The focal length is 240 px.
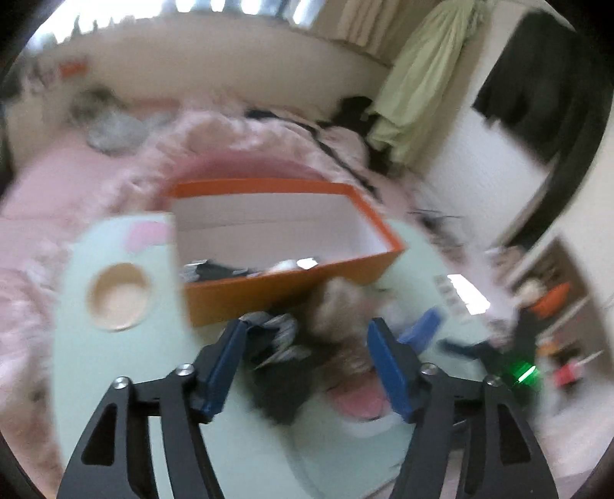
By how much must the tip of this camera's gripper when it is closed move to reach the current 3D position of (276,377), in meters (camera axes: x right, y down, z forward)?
(-0.020, 0.047, 0.021)

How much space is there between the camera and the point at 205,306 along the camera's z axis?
0.550ft

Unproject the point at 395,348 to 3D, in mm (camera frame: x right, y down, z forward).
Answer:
(36, 35, 85)

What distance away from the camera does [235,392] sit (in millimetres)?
164

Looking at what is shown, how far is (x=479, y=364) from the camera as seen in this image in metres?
0.201

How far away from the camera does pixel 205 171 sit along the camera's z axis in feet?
1.022

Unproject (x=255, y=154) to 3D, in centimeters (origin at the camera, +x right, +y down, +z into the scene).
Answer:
(-8.4, -17.6, 35.9)

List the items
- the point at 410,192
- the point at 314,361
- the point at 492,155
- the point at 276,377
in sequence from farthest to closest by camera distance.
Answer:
the point at 410,192, the point at 492,155, the point at 314,361, the point at 276,377

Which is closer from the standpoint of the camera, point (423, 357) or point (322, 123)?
point (423, 357)

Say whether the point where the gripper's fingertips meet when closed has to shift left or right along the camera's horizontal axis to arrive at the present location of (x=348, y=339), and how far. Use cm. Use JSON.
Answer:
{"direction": "right", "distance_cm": 3.8}

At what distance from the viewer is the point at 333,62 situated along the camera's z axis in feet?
3.203

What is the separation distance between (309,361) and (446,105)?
1170mm

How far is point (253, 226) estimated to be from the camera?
28.3cm

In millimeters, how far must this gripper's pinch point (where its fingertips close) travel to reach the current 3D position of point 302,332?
64

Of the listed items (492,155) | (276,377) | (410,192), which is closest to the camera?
(276,377)

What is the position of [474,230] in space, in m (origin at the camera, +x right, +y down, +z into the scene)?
(0.667, -0.121, 0.760)

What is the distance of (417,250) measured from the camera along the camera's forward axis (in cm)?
39.3

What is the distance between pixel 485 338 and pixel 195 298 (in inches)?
16.42

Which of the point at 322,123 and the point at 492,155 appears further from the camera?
the point at 322,123

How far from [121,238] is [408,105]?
110.3 centimetres

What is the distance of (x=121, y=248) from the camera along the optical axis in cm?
20.8

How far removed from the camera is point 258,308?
0.663 ft

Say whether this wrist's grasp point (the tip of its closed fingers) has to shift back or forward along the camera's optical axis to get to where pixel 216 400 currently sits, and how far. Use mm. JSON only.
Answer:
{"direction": "back", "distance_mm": 64}

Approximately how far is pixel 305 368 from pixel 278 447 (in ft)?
0.234

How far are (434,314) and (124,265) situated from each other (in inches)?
12.61

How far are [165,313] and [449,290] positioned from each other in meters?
0.405

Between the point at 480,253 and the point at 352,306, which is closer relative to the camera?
the point at 352,306
